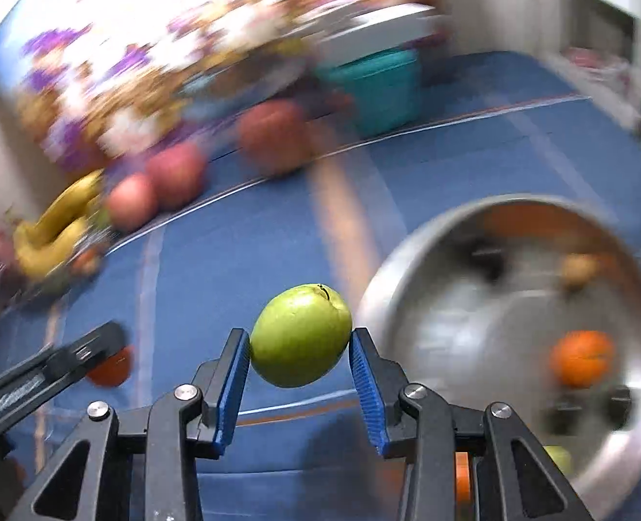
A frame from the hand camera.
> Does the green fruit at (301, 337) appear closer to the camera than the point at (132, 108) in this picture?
Yes.
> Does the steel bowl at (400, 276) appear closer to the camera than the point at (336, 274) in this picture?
Yes.
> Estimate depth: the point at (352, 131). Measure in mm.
Around 304 millimeters.
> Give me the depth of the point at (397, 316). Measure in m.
I'd say 0.165 meters.
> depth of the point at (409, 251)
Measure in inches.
6.8 inches or so.
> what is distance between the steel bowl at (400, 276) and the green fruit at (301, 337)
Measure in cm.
Best guess: 8.4 centimeters.
